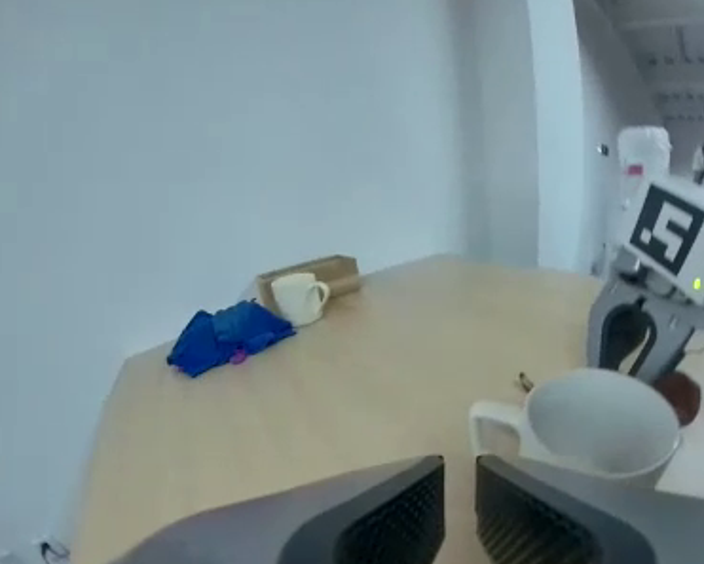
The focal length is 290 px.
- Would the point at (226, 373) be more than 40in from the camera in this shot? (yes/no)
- No.
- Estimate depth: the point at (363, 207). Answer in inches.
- ~33.7in.
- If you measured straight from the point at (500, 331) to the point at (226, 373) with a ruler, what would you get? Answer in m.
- ~0.450m.
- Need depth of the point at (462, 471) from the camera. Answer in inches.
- ~7.6in.
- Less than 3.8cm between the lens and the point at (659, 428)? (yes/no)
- No.
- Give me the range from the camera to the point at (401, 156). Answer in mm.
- ~874mm.
